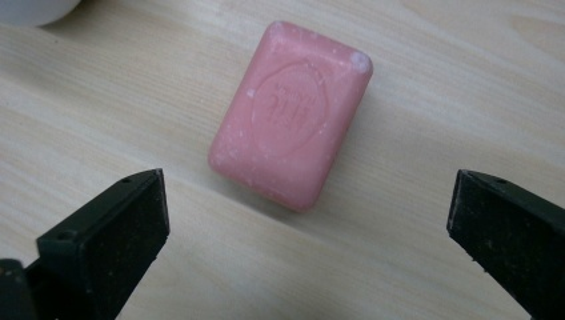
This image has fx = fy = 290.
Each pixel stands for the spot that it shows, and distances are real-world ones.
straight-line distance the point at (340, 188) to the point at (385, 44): 8 cm
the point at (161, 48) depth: 16 cm
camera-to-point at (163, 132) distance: 16 cm
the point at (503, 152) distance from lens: 15 cm
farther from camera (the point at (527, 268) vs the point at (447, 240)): the point at (447, 240)
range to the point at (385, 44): 16 cm
